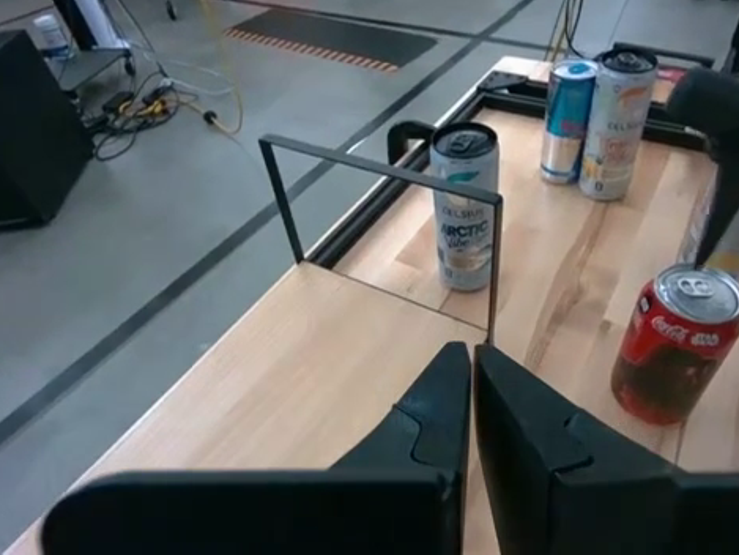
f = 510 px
Query: Which has less clearance from the photo's top edge, the blue-topped can at (x=574, y=73) or the red cola can at (x=683, y=331)?
Result: the blue-topped can
Query: To slide the blue-topped can at (x=574, y=73) to the nearest side edge of the photo, which way should it move, right or left?
Result: right
Query: With y measured upward from the image's bottom edge, which of the blue-topped can at (x=574, y=73) or the red cola can at (x=683, y=331) comes first when sorting by y descending?
Result: the blue-topped can
